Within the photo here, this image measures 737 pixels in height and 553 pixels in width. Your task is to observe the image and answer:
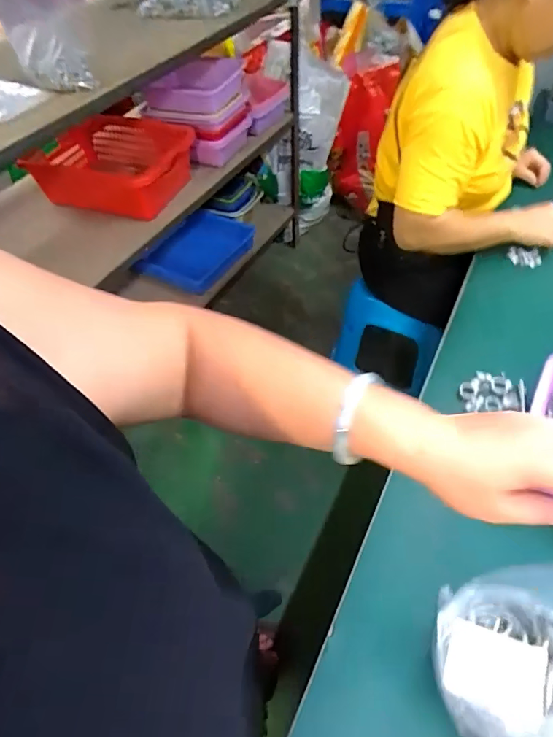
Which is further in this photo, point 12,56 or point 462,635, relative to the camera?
point 12,56

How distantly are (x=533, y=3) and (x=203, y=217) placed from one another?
50.18 inches

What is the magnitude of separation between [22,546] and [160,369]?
0.16 m

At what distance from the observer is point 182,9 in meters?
1.11

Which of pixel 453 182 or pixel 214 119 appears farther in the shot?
pixel 214 119

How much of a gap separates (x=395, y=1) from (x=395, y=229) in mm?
1933

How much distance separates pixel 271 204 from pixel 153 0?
0.83 metres

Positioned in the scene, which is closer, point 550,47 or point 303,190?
point 550,47

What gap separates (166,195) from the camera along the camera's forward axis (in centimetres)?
127.3

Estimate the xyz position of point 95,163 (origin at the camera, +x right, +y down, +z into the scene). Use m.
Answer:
(-0.576, -0.653, 1.452)

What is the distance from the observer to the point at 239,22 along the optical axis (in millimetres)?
1068

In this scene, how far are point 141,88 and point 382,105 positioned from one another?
92.5cm

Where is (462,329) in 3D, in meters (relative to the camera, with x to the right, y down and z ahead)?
(0.400, -0.084, 0.980)

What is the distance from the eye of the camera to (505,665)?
0.40 meters

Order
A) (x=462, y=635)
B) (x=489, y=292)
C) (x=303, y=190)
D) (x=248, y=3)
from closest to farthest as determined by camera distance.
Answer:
(x=462, y=635)
(x=489, y=292)
(x=248, y=3)
(x=303, y=190)

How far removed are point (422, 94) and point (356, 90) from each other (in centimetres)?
101.5

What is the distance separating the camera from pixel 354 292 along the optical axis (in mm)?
1216

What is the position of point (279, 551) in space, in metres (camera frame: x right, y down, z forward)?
(0.007, 0.521, 1.298)

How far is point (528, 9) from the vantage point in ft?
2.39

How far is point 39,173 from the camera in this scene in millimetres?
1259

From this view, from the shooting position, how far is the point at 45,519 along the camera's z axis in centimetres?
18.0

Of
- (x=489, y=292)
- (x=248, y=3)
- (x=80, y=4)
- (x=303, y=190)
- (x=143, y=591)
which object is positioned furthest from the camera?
(x=303, y=190)

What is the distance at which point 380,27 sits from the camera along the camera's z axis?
219.3 centimetres
